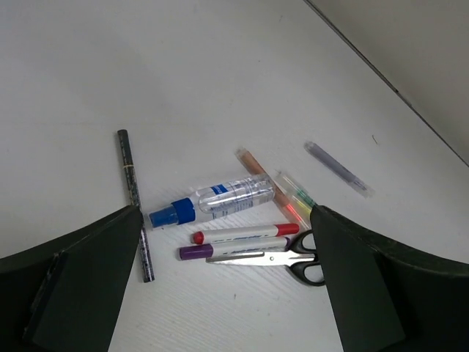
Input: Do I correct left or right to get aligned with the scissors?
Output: right
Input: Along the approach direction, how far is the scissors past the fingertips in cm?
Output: about 5.4 cm
